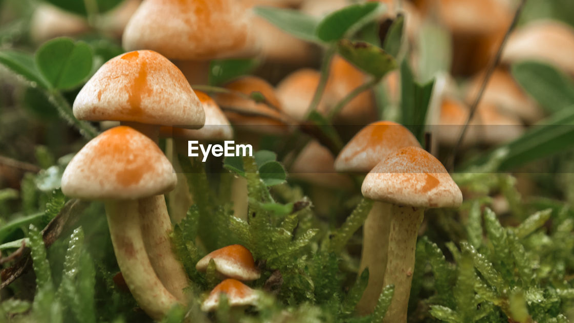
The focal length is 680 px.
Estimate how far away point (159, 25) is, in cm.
17.6
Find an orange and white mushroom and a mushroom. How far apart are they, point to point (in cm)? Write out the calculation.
Orange and white mushroom: pixel (126, 205), depth: about 15.0 cm
Mushroom: pixel (146, 111), depth: about 14.5 cm
Gap in the image plane: about 2.1 cm
Depth gap = 15.0 - 14.5 = 0.5 cm
Straight-line distance = sqrt(gap in the image plane^2 + depth gap^2) = sqrt(2.1^2 + 0.5^2) = 2.2 cm
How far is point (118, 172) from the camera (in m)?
0.14
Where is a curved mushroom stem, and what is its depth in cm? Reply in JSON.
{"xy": [401, 262], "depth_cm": 16.4}
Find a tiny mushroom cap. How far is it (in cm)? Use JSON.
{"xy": [192, 21], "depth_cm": 17.7}
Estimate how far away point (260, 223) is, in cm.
16.1
